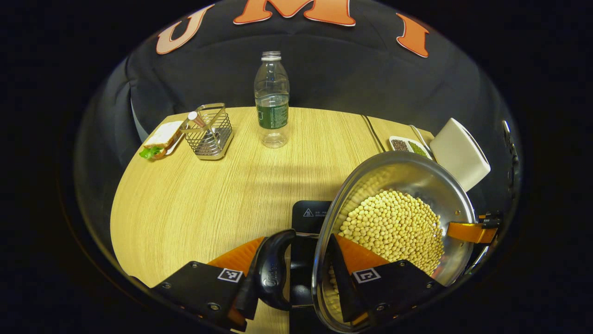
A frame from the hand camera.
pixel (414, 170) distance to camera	16.0 cm.
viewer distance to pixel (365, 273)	6.1 cm.
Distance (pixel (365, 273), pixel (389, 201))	15.2 cm.
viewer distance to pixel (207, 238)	18.4 cm.
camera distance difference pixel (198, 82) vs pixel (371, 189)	18.7 cm.
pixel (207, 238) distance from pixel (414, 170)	33.4 cm.
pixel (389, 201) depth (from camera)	18.0 cm.
